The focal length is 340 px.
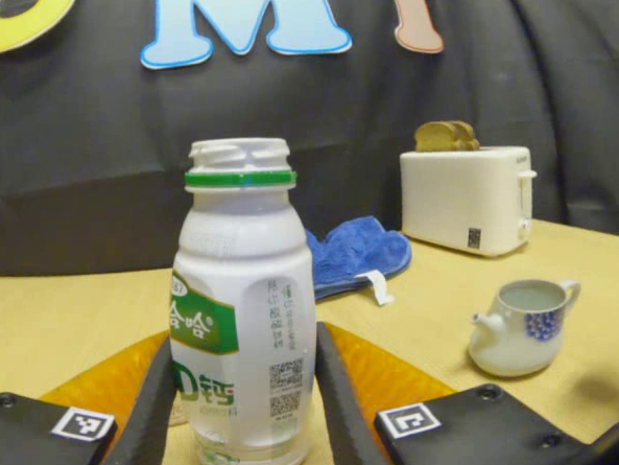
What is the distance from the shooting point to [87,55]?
0.391 m

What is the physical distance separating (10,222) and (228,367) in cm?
60.2

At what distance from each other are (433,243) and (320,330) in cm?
51.7

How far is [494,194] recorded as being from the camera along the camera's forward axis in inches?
17.88

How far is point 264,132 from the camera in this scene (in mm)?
532

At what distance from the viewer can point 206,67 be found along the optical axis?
1.524ft

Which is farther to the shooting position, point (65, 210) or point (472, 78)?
point (472, 78)

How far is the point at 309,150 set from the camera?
57.2cm

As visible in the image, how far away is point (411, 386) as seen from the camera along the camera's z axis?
9.4 cm

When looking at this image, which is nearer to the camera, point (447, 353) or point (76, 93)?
point (447, 353)

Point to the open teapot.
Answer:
(517,328)

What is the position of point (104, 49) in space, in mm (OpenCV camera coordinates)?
(-332, -343, 399)

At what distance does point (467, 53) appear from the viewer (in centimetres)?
68.1

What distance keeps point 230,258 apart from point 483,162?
0.474 meters

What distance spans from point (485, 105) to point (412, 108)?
28.0 cm

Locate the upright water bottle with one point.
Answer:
(242,317)

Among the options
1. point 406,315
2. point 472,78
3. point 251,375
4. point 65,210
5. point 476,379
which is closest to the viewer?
point 251,375

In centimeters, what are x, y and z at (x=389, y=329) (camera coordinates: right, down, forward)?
(8.9, 11.9, 33.9)

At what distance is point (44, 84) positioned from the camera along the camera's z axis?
1.235 ft
